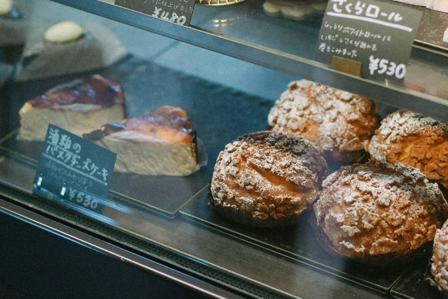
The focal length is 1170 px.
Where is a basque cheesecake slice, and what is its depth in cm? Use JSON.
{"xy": [151, 143], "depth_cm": 90.2}
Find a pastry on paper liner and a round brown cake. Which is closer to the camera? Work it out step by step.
Pastry on paper liner: at (69, 54), depth ≈ 104.9 cm
Round brown cake: at (378, 211), depth ≈ 79.3 cm
Depths: 79.3 < 104.9
Answer: round brown cake
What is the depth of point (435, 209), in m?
0.811
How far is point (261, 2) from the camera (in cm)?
82.6
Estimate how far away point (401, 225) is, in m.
0.791
